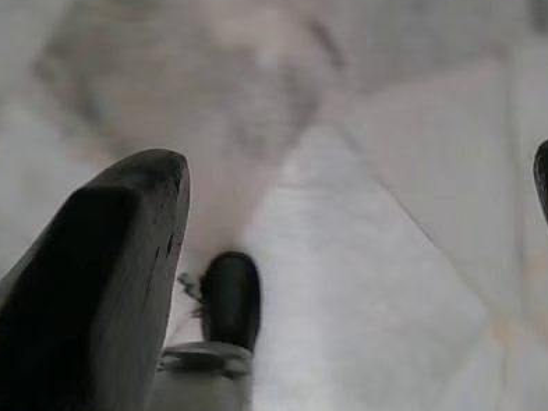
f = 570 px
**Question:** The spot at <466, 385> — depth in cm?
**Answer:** 72.3

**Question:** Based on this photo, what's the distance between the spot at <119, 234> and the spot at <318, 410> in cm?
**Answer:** 69.6

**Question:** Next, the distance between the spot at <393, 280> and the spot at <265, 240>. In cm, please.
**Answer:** 16.4

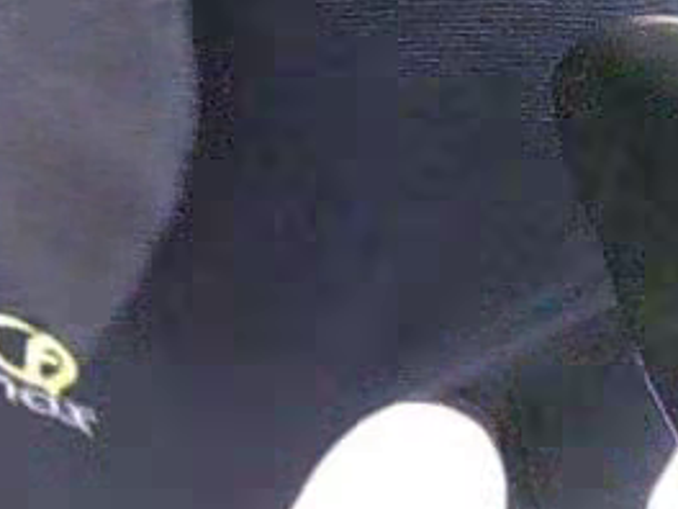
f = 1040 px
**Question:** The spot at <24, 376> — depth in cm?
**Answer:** 27.3

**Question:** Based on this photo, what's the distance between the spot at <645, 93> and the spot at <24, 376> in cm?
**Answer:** 21.5

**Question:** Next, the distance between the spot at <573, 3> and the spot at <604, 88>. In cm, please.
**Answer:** 5.0

